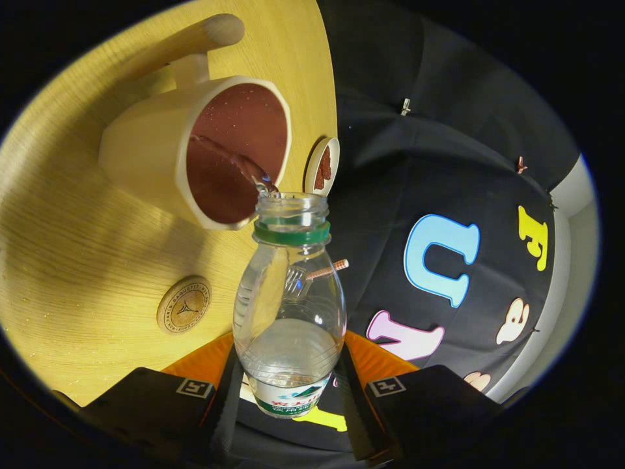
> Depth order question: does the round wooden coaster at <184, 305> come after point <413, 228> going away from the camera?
Nope
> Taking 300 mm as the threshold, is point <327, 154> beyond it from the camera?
Yep
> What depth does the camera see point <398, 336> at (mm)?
About 567 mm
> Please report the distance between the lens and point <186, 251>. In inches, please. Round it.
About 9 in
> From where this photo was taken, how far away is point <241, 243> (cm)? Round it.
About 34 cm
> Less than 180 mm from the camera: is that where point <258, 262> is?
Yep
